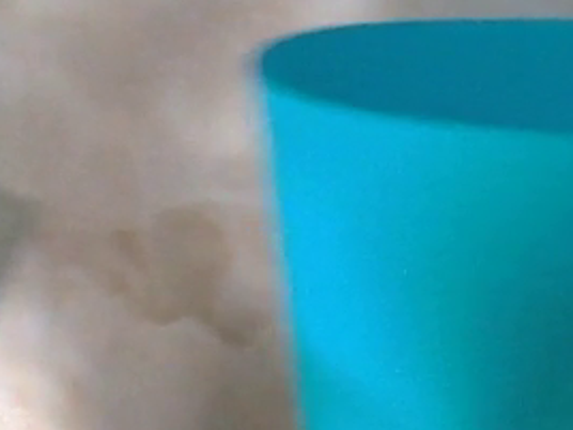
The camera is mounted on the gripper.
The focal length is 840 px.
<question>I need to know: is the surface at 537,11 nearer the camera than the surface at 101,311 is?</question>
<answer>Yes</answer>
<question>What's the spatial distance between the surface at 268,7 and the surface at 114,274, in cm? Round it. Say it as you would aloud.</question>
<answer>Eight centimetres</answer>
<question>Distance of the surface at 129,84 from the lens, in cm? Round it. Say it as you would aloud.</question>
<answer>Nineteen centimetres</answer>
<question>please estimate depth for the surface at 268,7
(in cm) Round it. Say it as you would aloud.</question>
<answer>Fifteen centimetres</answer>
<question>Quick one: depth of the surface at 118,63, in cm? Round it. Say it as you would aloud.</question>
<answer>Nineteen centimetres</answer>
<question>I'd like the distance from the camera to the surface at 137,336. (in cm) Round it. Say it as you would aloud.</question>
<answer>Twenty centimetres</answer>
